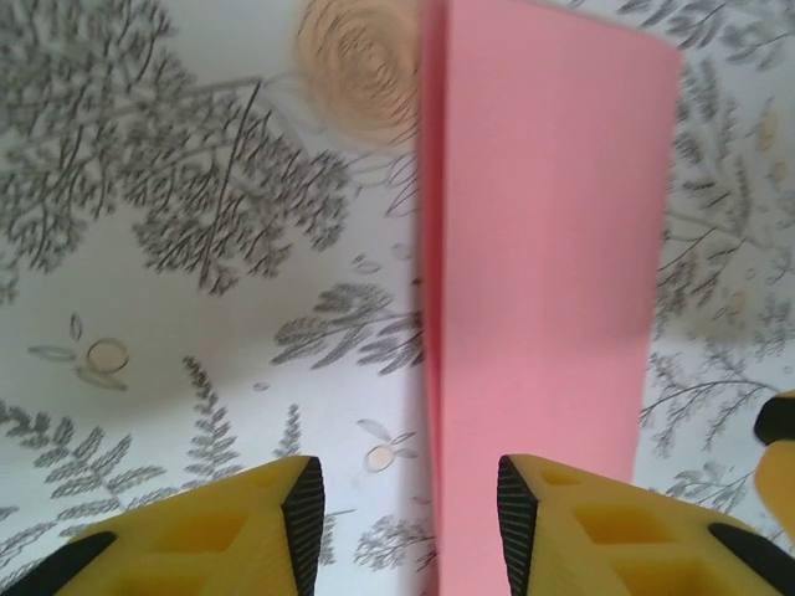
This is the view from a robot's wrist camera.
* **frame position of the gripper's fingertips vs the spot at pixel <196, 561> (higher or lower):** higher
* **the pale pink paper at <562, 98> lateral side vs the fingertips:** right
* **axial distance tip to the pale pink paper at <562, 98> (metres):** 0.08
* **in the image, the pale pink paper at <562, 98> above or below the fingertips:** above
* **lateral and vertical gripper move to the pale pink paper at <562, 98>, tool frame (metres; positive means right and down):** [0.04, -0.06]
